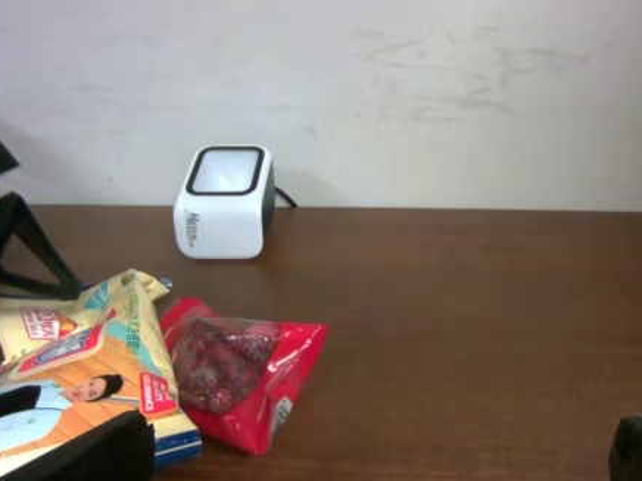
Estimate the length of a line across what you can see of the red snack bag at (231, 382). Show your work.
True size ≈ 7.8 cm
Opposite edges: (220, 439), (245, 320)
Size in the image = √((245 − 220)² + (439 − 320)²) = 122 px
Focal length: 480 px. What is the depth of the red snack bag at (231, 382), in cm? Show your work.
Depth = focal length × true size / size in the image = 480 × 7.8 / 122 = 30.7 cm
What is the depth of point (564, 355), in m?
0.373
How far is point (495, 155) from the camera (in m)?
0.589
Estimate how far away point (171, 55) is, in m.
0.538
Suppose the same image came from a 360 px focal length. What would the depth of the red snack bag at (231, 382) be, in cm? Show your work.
Depth = focal length × true size / size in the image = 360 × 7.8 / 122 = 23.0 cm
